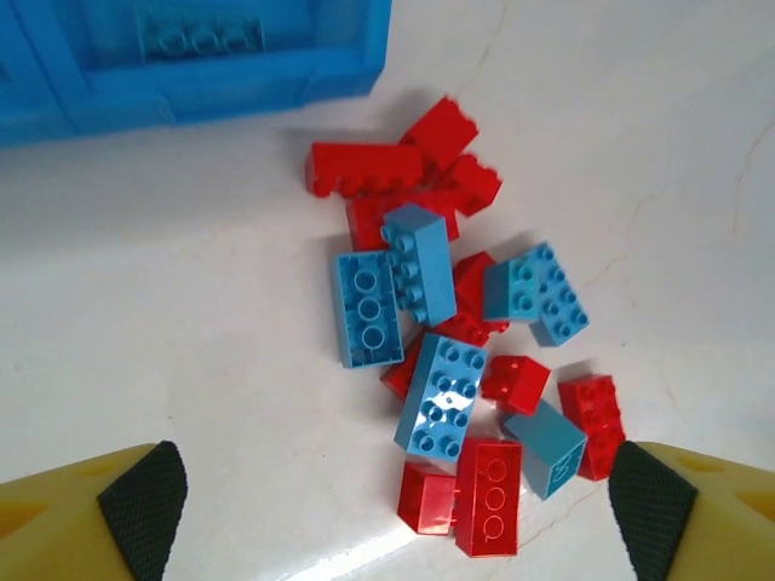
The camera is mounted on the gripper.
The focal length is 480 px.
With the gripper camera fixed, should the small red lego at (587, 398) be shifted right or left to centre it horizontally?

Left

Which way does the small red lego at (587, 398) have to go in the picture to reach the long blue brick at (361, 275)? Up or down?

Up

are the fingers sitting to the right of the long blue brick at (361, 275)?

Yes

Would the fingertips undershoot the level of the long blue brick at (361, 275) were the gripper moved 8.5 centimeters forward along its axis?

Yes

